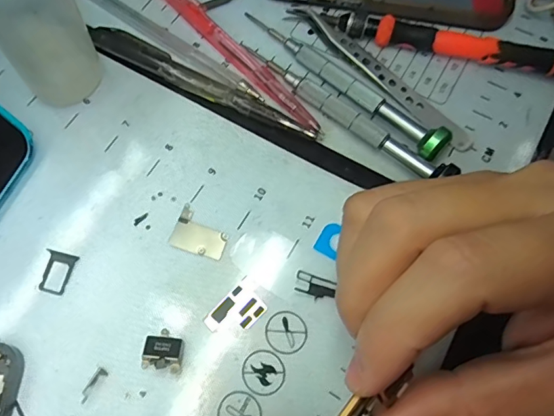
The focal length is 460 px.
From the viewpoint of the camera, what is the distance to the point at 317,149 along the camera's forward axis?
22.2 cm

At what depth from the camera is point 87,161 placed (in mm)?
213

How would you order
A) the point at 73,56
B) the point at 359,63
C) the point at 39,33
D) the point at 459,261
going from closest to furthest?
the point at 459,261, the point at 39,33, the point at 73,56, the point at 359,63

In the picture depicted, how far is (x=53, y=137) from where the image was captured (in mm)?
215

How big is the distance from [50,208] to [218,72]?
0.345 ft

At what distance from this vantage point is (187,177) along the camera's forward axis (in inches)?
8.40

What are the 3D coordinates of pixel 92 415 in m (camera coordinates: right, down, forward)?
(-0.072, 0.081, 0.174)

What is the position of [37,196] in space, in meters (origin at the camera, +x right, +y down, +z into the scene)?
(-0.112, -0.005, 0.204)

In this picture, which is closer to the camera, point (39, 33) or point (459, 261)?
point (459, 261)

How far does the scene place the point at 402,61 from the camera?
242 millimetres

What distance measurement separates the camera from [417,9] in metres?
0.24

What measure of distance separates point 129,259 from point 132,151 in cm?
5.4

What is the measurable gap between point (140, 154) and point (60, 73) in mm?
53

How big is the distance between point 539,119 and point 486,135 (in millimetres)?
27

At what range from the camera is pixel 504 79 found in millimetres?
240

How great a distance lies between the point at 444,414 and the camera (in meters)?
0.15

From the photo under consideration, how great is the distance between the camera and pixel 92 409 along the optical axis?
175 millimetres

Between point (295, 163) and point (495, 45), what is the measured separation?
0.369 ft

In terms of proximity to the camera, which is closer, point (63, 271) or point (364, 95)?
point (63, 271)

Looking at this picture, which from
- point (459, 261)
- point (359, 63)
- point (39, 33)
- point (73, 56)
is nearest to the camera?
point (459, 261)

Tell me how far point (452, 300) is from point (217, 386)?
102mm

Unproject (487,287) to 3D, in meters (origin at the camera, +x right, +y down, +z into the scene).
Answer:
(0.051, 0.020, 0.120)

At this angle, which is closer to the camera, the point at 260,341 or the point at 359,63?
the point at 260,341
